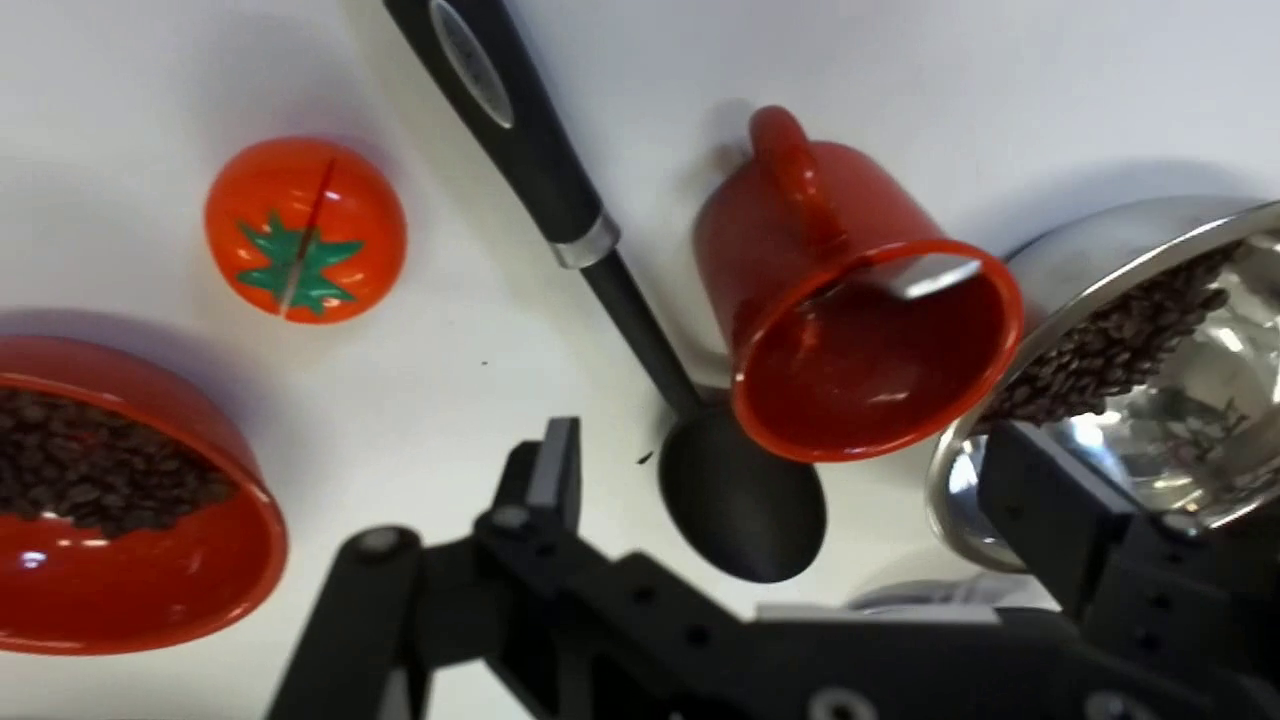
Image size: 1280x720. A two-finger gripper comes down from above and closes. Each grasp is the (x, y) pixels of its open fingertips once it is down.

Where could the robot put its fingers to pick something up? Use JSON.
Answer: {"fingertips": [[183, 157], [439, 250]]}

